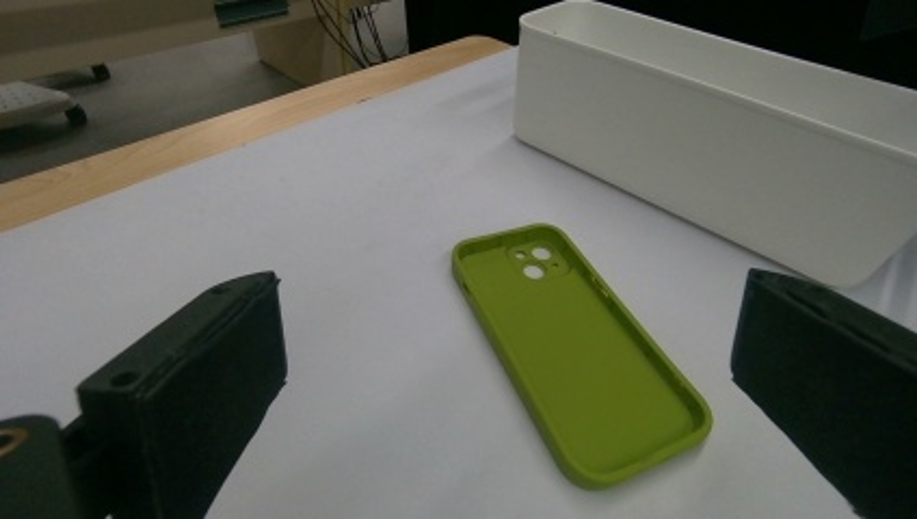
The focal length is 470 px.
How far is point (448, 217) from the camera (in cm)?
31.8
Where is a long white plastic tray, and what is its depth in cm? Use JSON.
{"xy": [760, 139], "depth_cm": 26.5}
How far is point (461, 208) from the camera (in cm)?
32.5
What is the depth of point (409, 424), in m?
0.211
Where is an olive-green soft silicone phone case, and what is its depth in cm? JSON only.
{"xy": [619, 414], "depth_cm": 21.8}
